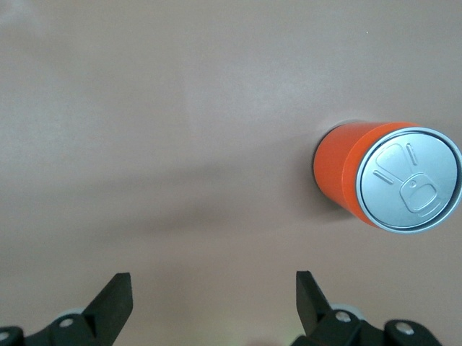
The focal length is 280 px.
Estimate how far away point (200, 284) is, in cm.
68.0
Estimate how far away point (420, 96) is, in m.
0.594
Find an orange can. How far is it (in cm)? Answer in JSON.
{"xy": [392, 173], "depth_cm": 42.2}
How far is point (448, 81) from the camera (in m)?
0.588
